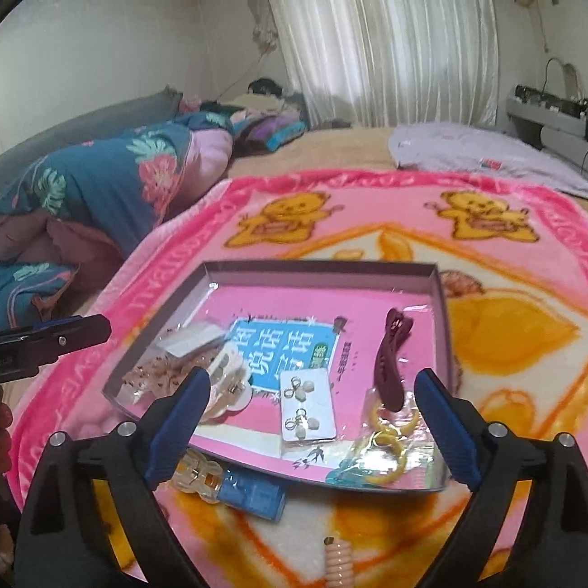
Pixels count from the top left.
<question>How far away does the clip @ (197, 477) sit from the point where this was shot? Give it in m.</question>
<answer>0.157 m</answer>
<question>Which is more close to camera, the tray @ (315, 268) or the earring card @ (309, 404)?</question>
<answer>the earring card</answer>
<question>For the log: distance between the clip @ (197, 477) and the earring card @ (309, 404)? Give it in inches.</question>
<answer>4.2 in</answer>
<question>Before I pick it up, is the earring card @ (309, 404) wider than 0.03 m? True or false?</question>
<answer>true</answer>
